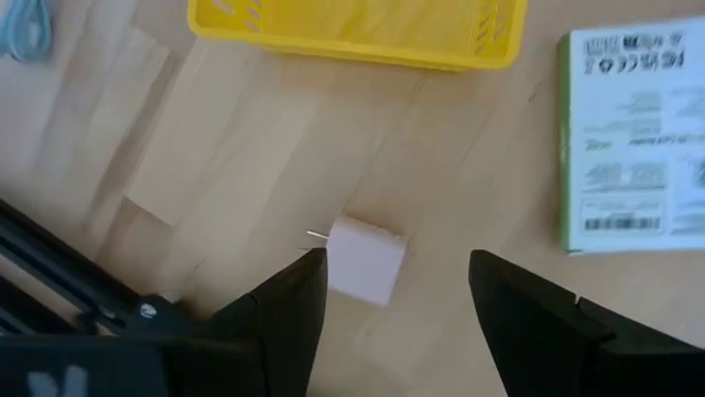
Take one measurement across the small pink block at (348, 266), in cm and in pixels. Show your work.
Actual size ≈ 4.3 cm
Edges: (340, 292), (363, 222)
Size in the image = √((363 − 340)² + (292 − 222)²) = 74 px
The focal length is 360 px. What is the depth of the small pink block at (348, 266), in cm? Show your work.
Depth = focal length × actual size / size in the image = 360 × 4.3 / 74 = 20.9 cm
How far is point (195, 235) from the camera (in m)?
0.245
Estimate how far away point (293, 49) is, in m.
0.178
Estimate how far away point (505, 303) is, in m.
0.082
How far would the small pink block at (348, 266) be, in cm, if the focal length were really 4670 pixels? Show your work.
Depth = focal length × actual size / size in the image = 4670 × 4.3 / 74 = 271.4 cm
